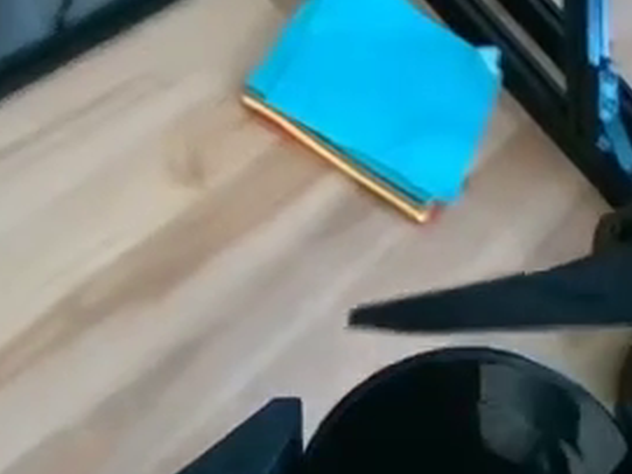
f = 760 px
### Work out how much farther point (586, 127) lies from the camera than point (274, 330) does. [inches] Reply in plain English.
Depth difference is 3.5 inches.

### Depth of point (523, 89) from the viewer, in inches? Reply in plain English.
Estimated at 20.1 inches.

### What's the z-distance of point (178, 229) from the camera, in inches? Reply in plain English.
Close to 15.9 inches.

